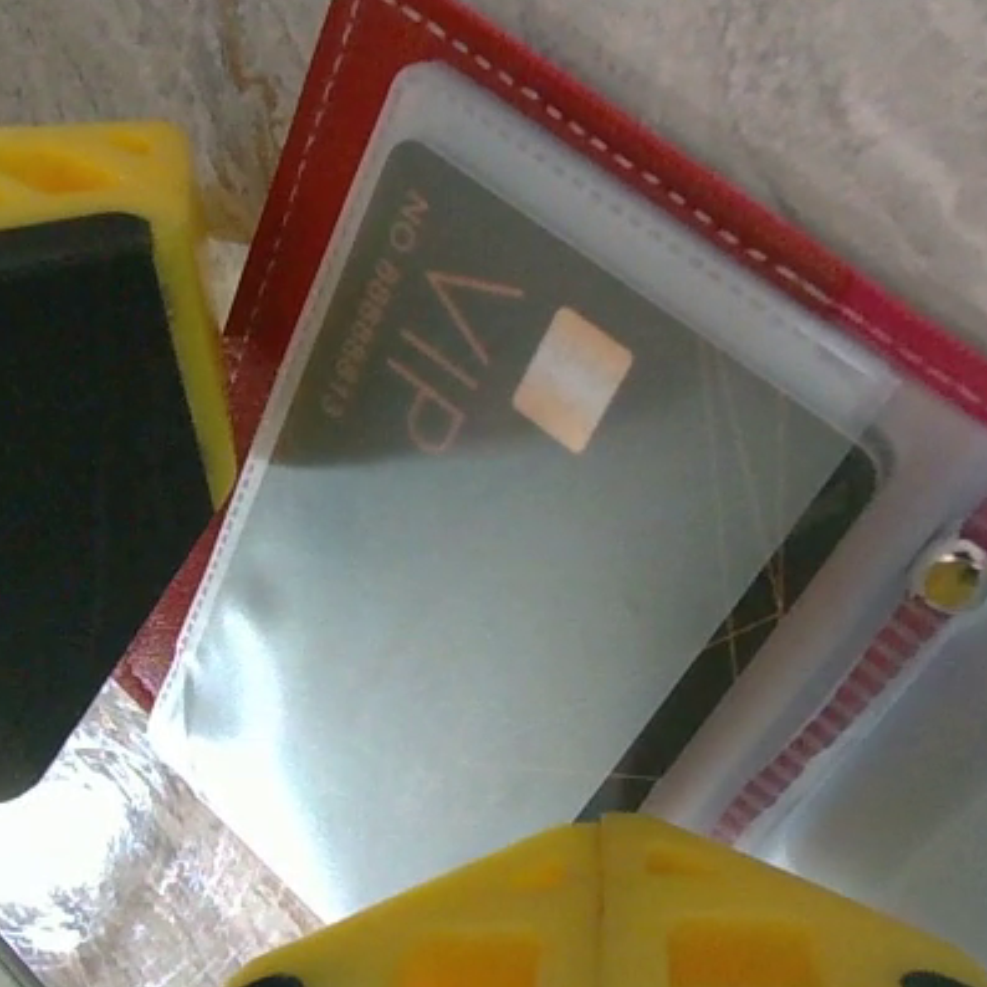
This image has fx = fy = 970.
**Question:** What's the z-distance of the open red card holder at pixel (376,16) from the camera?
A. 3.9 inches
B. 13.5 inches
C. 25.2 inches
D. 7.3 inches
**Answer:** A. 3.9 inches

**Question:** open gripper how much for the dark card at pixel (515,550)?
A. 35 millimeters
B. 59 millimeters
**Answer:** B. 59 millimeters

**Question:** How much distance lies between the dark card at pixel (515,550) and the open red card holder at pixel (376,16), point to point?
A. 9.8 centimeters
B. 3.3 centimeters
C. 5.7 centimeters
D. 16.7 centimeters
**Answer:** C. 5.7 centimeters

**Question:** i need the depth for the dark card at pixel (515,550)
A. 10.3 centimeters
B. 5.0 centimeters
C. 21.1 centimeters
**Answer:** A. 10.3 centimeters

